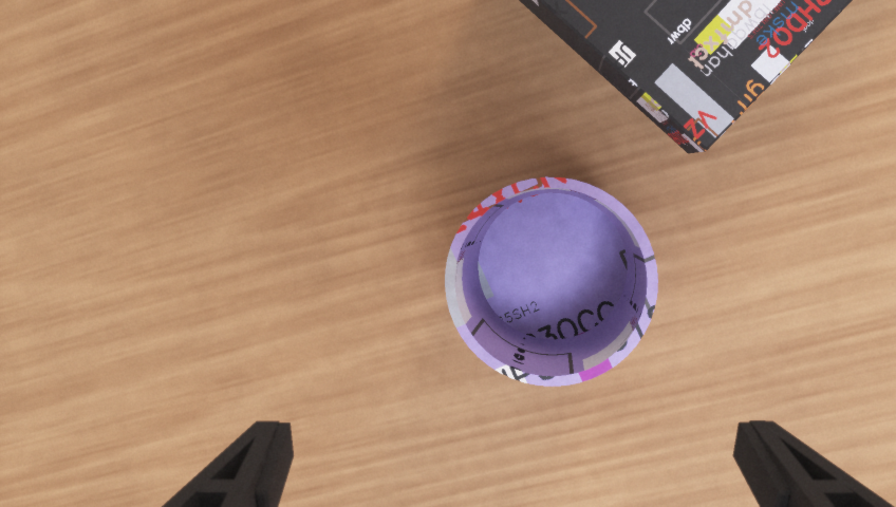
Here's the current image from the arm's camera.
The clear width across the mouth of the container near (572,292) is 5.7 cm.
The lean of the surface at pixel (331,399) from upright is 90 deg.
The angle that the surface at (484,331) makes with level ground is 86 deg.
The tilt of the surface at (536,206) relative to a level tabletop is 0 deg.
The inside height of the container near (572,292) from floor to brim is 3.8 cm.
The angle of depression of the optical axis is 79 deg.
